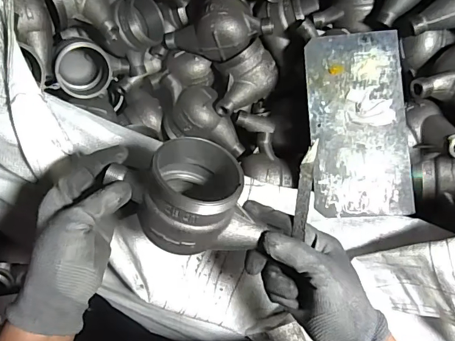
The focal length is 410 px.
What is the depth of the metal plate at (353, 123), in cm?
53.6
